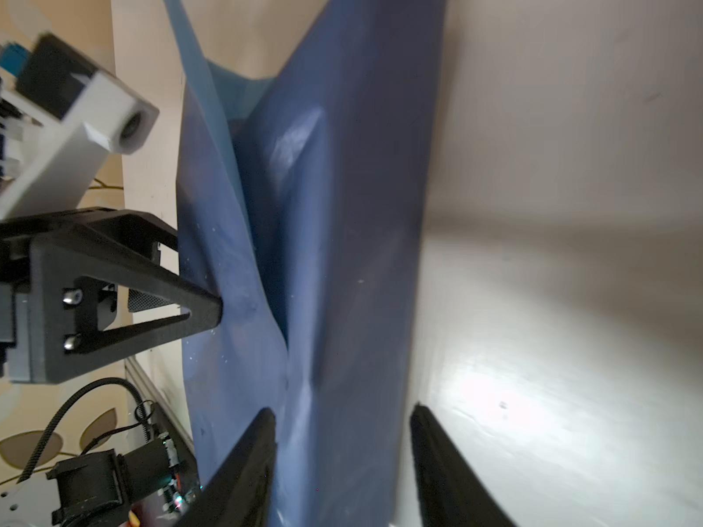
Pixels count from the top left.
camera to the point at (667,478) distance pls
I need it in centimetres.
10.9 centimeters
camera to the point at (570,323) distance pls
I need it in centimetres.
12.0 centimeters
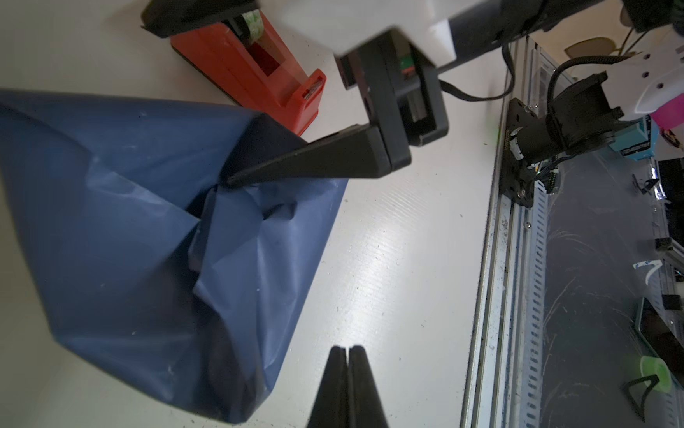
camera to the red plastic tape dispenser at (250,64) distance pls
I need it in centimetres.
23.8 centimeters
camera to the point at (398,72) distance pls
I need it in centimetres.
10.3 centimeters
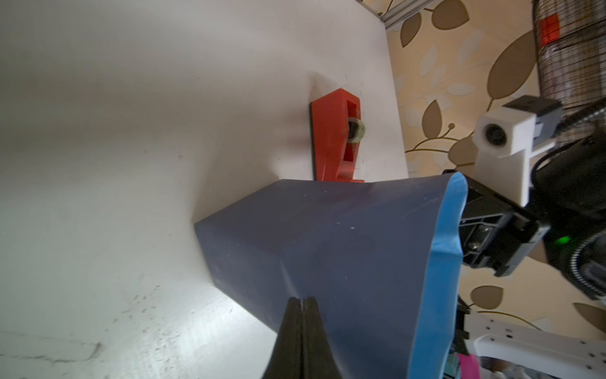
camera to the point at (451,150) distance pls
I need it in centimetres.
66.0 centimeters
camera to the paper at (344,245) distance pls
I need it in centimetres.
11.9 centimeters
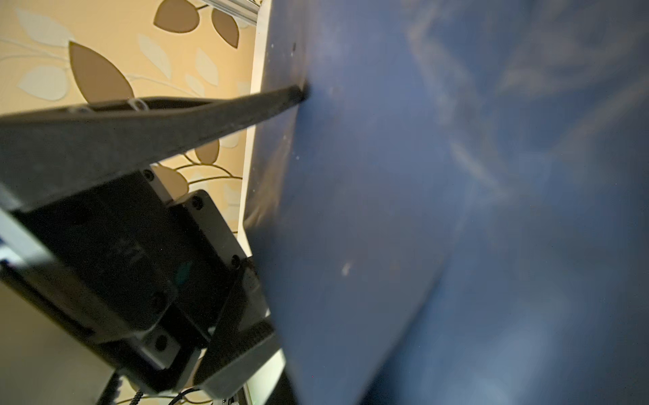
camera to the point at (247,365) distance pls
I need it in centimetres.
10.0 centimeters
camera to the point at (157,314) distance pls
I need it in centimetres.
9.2 centimeters
